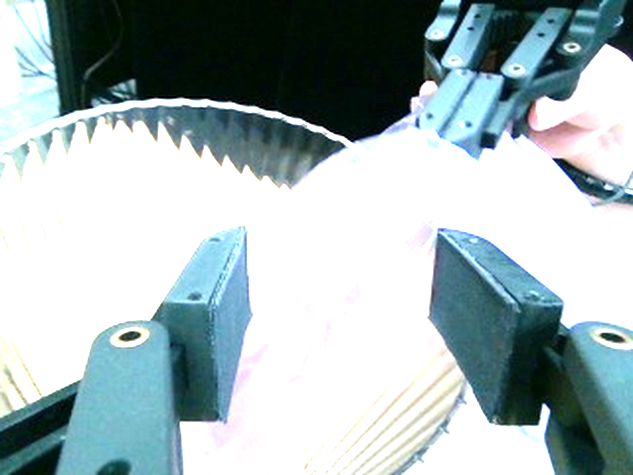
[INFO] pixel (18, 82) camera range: 171.9 centimeters
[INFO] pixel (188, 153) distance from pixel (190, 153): 0.1 centimeters
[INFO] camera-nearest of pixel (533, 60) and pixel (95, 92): Pixel (533, 60)
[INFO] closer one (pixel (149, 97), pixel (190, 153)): Pixel (190, 153)
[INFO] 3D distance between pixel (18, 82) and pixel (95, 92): 48.5 centimeters
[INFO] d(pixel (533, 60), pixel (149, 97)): 159.2 centimeters
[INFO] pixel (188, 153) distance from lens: 24.5 centimeters
